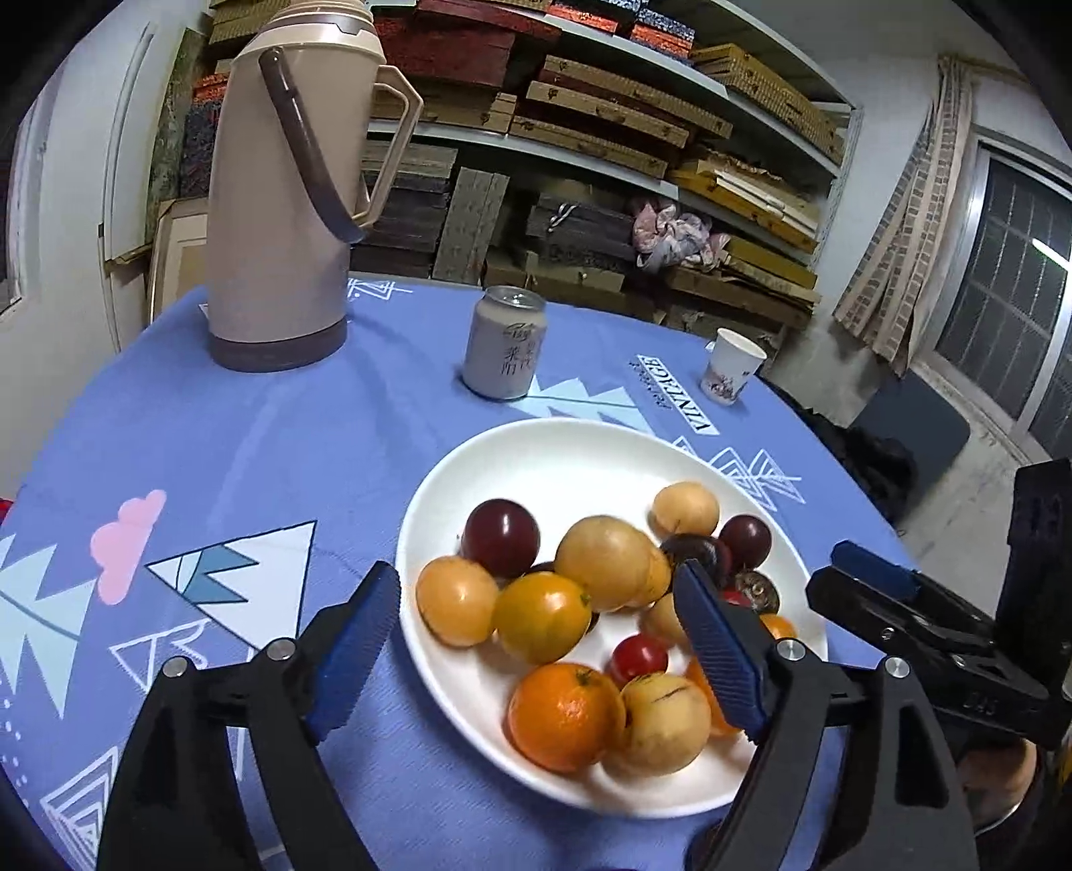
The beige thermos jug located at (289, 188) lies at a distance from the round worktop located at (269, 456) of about 8.2 in.
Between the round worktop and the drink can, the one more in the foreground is the round worktop.
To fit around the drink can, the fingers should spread 2.5 in.
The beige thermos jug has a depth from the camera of 8.8 in.
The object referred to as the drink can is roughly 4.0 in long.
